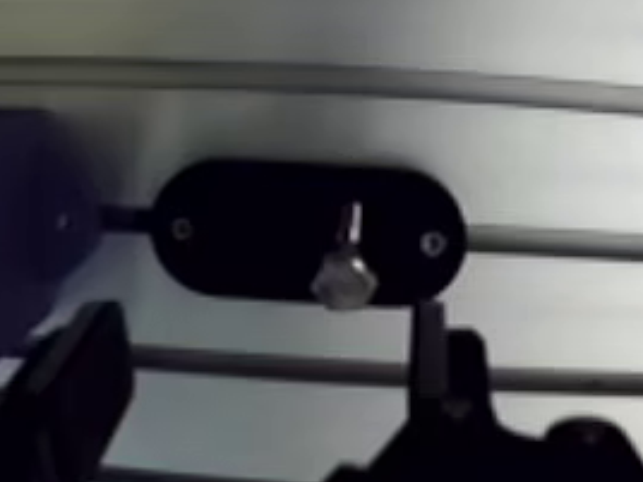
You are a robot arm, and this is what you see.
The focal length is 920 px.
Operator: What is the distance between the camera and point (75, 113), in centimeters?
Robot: 30.9 cm
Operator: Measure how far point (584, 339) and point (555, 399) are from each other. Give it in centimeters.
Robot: 2.4 cm
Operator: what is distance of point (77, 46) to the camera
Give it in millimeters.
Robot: 303 mm
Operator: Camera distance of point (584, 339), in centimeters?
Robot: 30.9 cm
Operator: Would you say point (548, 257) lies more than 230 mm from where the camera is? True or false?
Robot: true
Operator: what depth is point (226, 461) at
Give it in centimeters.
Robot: 33.2 cm
